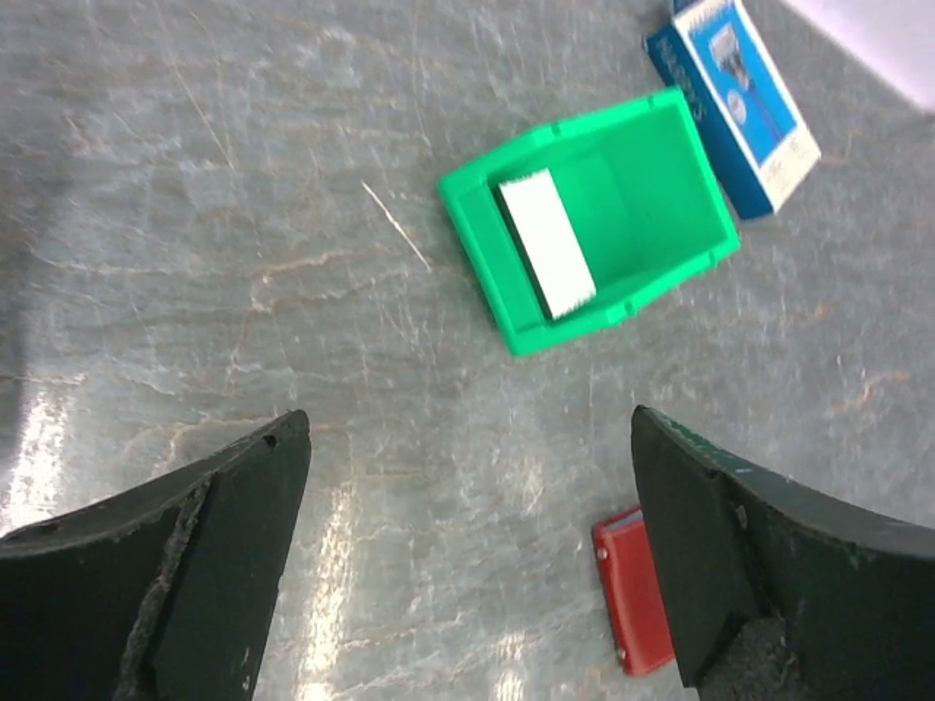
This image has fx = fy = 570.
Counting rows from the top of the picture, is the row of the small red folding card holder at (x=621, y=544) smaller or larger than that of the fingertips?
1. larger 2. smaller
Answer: 1
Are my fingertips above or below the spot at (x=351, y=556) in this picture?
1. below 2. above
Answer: 2
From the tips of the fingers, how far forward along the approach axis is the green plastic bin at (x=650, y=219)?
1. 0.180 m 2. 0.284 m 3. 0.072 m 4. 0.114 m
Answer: 2
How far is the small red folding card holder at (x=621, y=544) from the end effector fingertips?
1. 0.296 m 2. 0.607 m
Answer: 1
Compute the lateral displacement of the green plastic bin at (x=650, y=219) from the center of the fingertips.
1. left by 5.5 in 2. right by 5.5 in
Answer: 2
